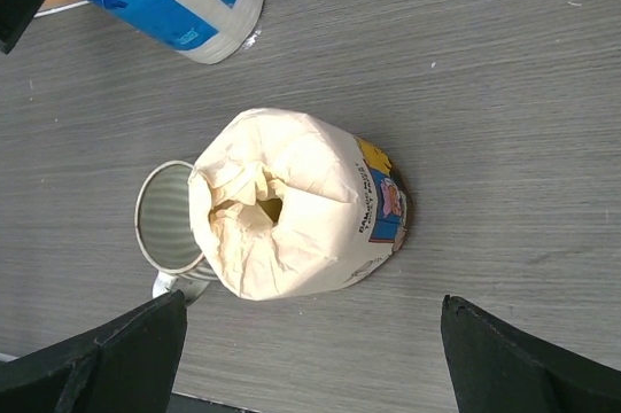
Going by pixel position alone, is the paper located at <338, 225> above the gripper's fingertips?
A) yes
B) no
A)
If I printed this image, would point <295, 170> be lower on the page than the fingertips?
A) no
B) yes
A)
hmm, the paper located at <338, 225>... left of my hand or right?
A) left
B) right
B)
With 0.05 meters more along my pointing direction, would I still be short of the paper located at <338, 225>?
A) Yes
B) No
A)
